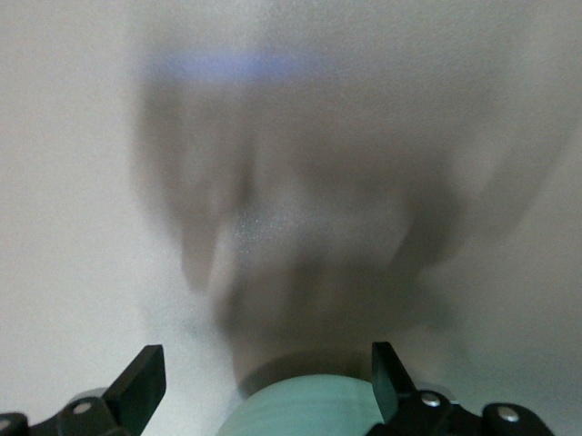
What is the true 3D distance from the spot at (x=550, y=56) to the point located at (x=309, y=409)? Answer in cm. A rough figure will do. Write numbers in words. sixteen centimetres
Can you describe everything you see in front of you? I see a pale, plain surface with soft, overlapping dark shadows and a faint blue streak of light near the top. At the bottom edge, a smooth, rounded pale green object sits between my two black gripper jaws.
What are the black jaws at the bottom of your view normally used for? Gripping and holding objects
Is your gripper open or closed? My gripper is open.
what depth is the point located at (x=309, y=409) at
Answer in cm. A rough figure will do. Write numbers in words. sixteen centimetres
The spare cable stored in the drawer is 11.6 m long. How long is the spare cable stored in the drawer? 11.6 m
